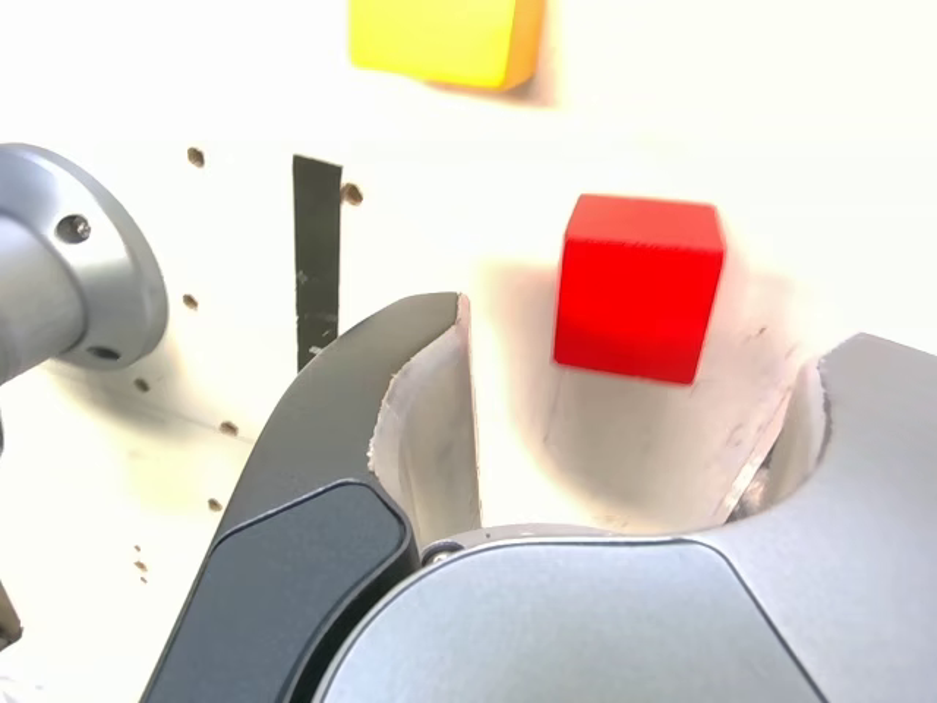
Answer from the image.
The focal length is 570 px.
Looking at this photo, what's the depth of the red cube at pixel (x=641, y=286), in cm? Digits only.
14.8
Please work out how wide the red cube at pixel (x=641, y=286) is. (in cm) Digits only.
3.9
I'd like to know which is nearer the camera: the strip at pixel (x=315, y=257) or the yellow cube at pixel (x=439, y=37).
yellow cube
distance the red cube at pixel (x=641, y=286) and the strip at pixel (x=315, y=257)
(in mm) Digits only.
128
